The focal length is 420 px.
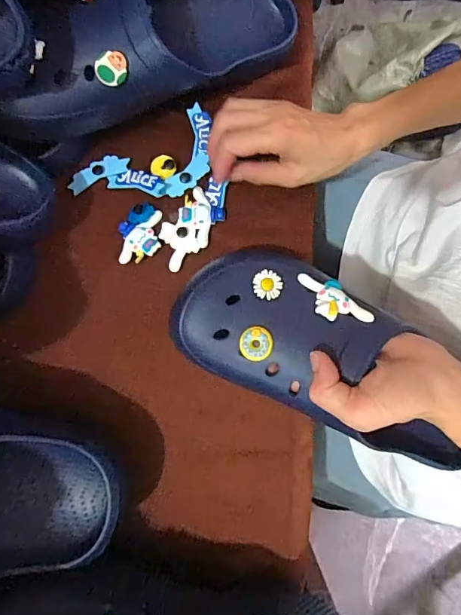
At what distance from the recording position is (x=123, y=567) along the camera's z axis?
0.36 metres

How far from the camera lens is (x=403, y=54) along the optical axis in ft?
2.92

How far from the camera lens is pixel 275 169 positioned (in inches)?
13.95

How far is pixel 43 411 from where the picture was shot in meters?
0.38

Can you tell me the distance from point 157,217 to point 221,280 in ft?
0.39

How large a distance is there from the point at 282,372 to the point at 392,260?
0.739 ft

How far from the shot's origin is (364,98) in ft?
3.08

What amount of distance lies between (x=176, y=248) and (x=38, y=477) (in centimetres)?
20.4

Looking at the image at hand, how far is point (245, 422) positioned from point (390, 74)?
0.90 meters

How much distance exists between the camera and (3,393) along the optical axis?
0.37 metres

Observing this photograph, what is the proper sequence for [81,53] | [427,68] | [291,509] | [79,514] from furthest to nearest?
[427,68] > [291,509] > [79,514] > [81,53]

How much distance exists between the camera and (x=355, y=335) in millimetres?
314

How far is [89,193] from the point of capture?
0.42 m

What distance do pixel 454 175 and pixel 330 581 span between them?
922mm

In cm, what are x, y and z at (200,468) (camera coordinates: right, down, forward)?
(-2.3, 13.1, 40.1)

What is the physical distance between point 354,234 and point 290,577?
0.32m

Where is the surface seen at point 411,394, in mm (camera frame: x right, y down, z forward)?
(113, 51, 269)

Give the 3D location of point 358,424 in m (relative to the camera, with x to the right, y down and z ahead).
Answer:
(0.080, 0.069, 0.275)

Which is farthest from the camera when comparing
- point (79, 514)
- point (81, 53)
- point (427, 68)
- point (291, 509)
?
point (427, 68)

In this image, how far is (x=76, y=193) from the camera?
41.9 centimetres

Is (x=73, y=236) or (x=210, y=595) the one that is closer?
(x=210, y=595)

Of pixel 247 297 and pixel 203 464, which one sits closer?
pixel 247 297
